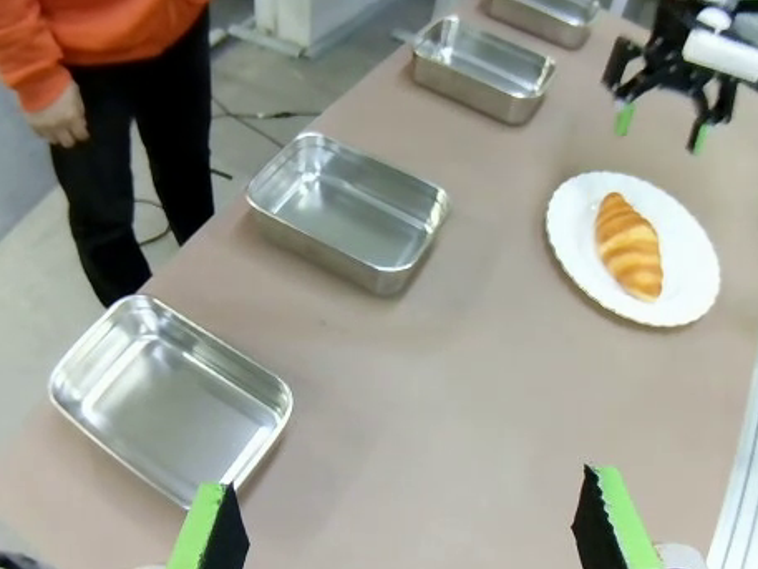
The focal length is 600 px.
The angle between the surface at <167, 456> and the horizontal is 1 degree.
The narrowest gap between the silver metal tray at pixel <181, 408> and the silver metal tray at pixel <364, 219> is 122 mm.
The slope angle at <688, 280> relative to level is 9 degrees.
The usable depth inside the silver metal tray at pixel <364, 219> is 51 mm.
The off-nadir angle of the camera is 36 degrees.
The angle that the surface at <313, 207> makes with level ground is 7 degrees.
